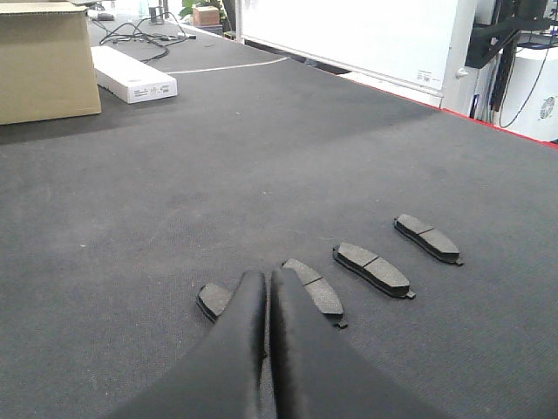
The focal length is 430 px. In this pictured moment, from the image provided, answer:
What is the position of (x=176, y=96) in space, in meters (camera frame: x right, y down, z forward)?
(-0.252, -0.259, 1.176)

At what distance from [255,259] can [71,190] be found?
347 mm

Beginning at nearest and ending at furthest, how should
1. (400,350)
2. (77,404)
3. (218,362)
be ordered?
(218,362) → (77,404) → (400,350)

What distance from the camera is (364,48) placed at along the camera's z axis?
133.8 cm

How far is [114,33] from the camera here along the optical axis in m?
2.077

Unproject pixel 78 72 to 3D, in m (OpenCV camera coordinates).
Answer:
(-0.424, -0.267, 0.968)

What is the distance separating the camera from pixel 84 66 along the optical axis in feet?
3.173

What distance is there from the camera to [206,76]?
139.7 centimetres

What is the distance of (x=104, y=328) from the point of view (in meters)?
0.435

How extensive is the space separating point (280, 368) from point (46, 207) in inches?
25.71

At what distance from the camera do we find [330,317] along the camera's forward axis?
444mm

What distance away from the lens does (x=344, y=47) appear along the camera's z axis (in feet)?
4.642

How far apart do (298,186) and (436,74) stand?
0.644 m

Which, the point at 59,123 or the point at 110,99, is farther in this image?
the point at 110,99

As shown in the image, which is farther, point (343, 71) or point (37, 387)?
point (343, 71)

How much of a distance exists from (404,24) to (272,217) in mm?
829

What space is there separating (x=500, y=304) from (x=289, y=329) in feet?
1.539

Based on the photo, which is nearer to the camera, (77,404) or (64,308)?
(77,404)

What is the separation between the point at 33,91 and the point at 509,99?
5.324 ft

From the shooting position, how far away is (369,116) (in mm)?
1054

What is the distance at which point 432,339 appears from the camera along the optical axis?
1.418 feet

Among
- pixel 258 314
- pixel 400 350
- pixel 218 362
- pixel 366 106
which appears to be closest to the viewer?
pixel 218 362

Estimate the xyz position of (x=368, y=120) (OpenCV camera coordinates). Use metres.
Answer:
(0.236, -0.167, 1.019)
